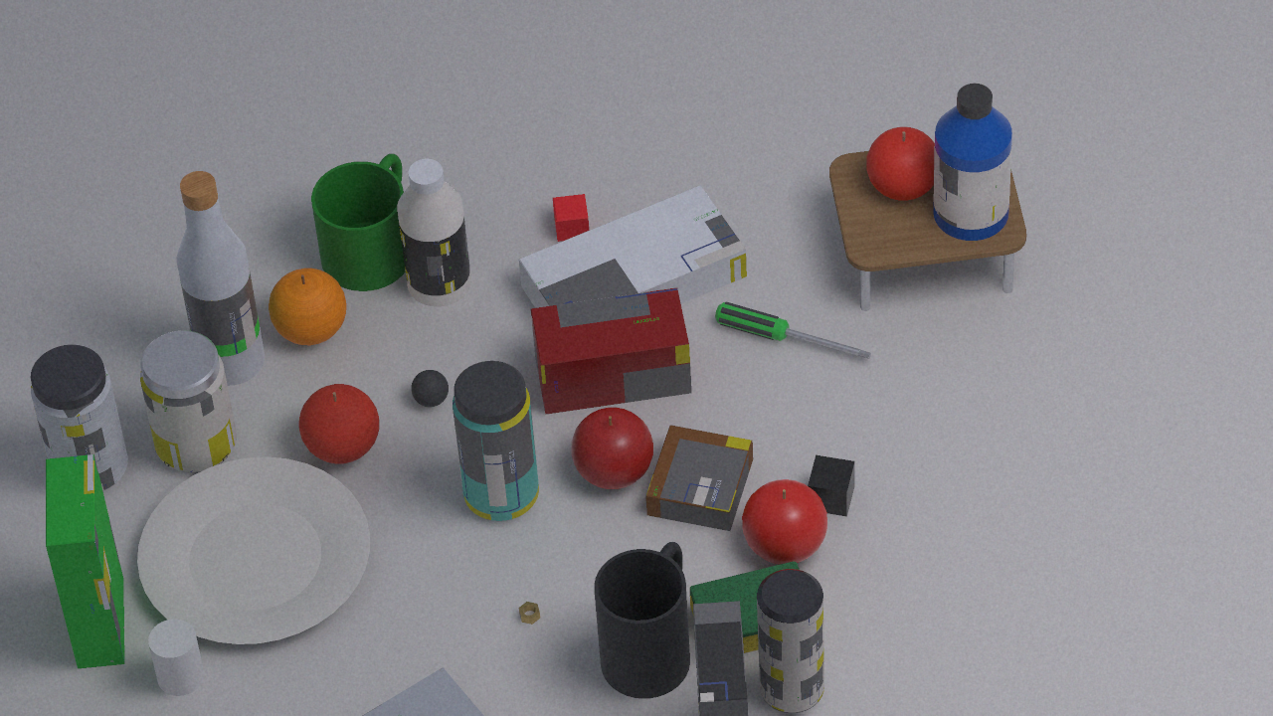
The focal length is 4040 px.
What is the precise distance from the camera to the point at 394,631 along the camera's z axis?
3363 millimetres

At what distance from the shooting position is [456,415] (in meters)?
3.344

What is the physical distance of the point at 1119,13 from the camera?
12.403 feet

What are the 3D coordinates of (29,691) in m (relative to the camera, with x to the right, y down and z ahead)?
(-0.502, 0.276, 3.341)

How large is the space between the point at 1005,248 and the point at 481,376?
49.1cm

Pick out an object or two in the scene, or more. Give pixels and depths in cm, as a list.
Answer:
- jar (187, 401): 340.3 cm
- ball (430, 388): 349.1 cm

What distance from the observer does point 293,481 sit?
345.4cm

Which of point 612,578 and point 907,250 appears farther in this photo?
point 907,250

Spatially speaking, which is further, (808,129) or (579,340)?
(808,129)

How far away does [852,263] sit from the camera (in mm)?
3510

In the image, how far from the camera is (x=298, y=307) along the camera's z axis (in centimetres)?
351.9

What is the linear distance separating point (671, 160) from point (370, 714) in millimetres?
660

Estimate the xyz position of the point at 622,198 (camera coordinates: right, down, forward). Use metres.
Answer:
(-0.013, -0.145, 3.660)

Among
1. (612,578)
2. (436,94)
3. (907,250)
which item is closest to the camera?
(612,578)

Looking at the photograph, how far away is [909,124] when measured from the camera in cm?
370.2

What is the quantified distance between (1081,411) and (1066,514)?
11.3 centimetres

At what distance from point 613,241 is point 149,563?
0.508m

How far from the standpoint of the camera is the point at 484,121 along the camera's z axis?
3.727m
